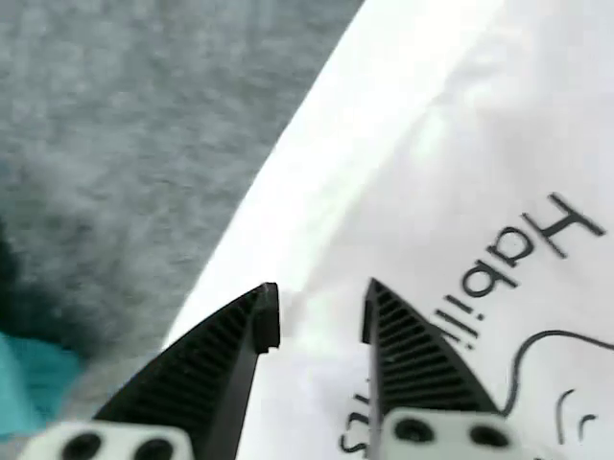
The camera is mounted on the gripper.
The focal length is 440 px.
Taking depth into account, what's the distance between the point at pixel (x=460, y=144) and the point at pixel (x=116, y=144) in millimeters? -> 111mm
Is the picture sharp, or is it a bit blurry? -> It is somewhat soft and blurry, with the white material looking very bright.
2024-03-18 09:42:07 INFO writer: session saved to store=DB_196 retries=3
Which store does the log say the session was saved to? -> DB_196
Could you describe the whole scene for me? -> A white, slightly wrinkled material printed with black letters and curved lines covers the right side of the view, on top of a mottled grey surface. Two dark gripper fingers with pale mounts reach in from the bottom. Something teal is partly visible at the lower left edge, with a dark patch above it.
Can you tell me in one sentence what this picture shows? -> A dark two-fingered gripper is poised over a white sheet of fabric or paper with black lettering and line drawing, lying on a grey surface.
Tell me the distance from the viewpoint to point (x=155, y=151). I need it in millimeters. -> 142mm
